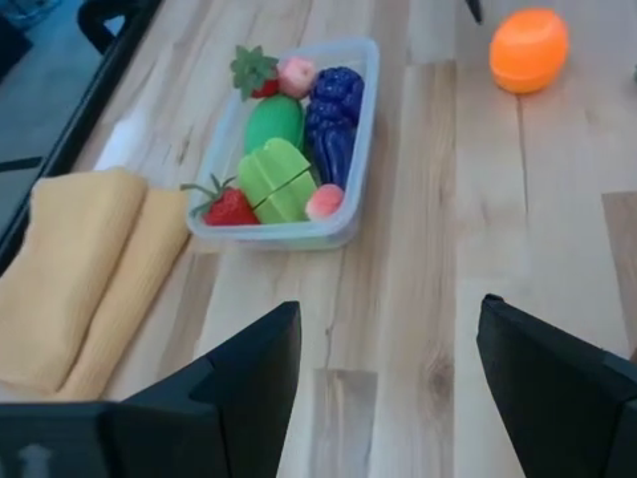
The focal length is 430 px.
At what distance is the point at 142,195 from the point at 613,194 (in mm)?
356

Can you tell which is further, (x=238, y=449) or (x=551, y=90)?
(x=551, y=90)

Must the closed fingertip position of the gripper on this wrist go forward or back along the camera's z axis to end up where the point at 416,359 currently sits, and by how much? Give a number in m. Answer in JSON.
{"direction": "forward", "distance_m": 0.137}

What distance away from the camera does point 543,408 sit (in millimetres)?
73

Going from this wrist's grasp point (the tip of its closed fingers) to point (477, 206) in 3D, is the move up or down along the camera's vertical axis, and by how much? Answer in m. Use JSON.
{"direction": "up", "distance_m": 0.042}

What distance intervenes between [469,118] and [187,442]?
31.8 cm

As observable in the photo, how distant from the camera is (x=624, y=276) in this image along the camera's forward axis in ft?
0.734

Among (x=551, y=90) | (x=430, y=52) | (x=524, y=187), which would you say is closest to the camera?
(x=524, y=187)

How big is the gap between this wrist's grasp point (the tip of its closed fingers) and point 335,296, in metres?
0.177

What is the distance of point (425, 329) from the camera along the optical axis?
0.825ft

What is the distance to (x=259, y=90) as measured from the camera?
0.331 m

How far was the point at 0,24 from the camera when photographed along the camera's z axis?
2.879m

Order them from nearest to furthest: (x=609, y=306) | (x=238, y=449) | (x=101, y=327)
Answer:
(x=238, y=449) → (x=609, y=306) → (x=101, y=327)

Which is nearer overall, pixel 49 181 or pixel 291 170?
pixel 291 170

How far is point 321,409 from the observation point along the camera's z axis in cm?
25.1

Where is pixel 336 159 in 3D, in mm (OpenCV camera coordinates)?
(13, -54, 296)

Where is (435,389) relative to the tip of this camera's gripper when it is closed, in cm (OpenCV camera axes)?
(4.8, 6.3, 12.4)

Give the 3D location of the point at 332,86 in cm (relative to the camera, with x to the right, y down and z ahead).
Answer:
(1.1, -11.2, 31.9)

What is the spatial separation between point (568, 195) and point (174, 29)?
0.511 m

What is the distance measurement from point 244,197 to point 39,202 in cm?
21.6

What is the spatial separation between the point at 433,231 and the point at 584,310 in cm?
10.0

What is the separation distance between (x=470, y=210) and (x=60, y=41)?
11.063 ft

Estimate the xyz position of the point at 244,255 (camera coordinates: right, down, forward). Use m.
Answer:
(-0.055, 0.013, 0.331)

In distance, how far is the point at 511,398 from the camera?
84mm

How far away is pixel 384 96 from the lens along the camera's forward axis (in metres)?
0.361

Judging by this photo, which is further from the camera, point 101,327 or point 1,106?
point 1,106

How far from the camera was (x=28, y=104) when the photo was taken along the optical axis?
2.564 meters
